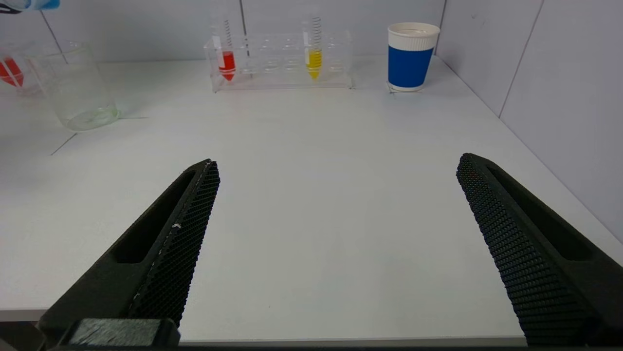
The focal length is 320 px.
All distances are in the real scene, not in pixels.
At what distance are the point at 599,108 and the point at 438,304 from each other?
23.9 centimetres

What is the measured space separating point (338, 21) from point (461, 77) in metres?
0.265

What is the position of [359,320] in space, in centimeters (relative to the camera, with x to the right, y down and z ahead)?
(3.2, 9.9, 22.2)

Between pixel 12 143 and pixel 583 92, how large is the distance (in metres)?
0.681

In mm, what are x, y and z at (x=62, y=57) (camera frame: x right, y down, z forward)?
(-312, -151, 389)

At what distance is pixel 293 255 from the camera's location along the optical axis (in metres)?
0.267

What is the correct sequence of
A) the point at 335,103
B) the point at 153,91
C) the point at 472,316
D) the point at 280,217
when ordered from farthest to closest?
1. the point at 153,91
2. the point at 335,103
3. the point at 280,217
4. the point at 472,316

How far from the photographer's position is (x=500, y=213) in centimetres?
9.5

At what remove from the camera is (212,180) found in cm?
12.1

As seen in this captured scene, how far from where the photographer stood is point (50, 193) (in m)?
0.341

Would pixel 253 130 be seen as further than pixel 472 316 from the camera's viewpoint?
Yes

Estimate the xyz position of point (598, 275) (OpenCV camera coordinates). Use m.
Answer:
(0.064, 0.021, 0.070)

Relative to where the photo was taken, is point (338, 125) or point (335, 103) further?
point (335, 103)

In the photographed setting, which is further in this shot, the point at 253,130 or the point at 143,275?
the point at 253,130

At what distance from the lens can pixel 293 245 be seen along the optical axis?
0.905 feet

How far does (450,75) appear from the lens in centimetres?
57.3

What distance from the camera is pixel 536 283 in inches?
3.13

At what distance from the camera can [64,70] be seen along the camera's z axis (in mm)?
400

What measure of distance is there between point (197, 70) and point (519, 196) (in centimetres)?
64.5

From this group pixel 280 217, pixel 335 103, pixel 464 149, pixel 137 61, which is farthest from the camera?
pixel 137 61

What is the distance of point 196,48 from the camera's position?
672 millimetres

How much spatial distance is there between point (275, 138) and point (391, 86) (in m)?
0.230

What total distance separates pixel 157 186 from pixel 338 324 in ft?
0.799
